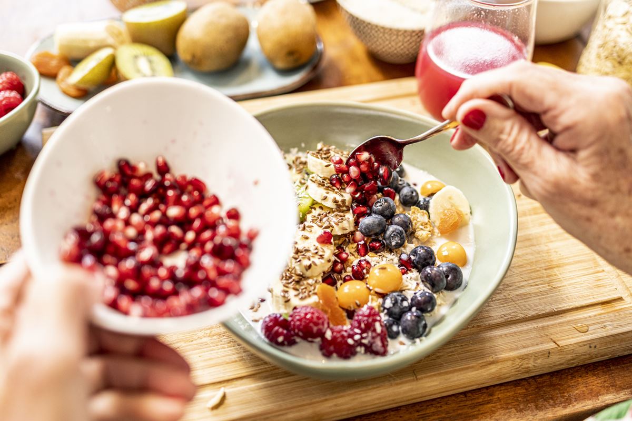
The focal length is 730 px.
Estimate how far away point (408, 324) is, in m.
0.387
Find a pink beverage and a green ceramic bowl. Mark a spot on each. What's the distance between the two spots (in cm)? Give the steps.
Pink beverage: at (461, 59), depth ≈ 47.1 cm
Green ceramic bowl: at (430, 160), depth ≈ 48.0 cm
Difference across the image ≈ 6.8 cm
Depth difference = 48.0 − 47.1 = 0.9 cm
Total distance = √(difference across the image² + depth difference²) = √(6.8² + 0.9²) = 6.9 cm
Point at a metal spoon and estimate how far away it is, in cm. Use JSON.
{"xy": [395, 146], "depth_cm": 45.1}
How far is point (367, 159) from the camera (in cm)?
44.9
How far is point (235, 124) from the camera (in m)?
0.361
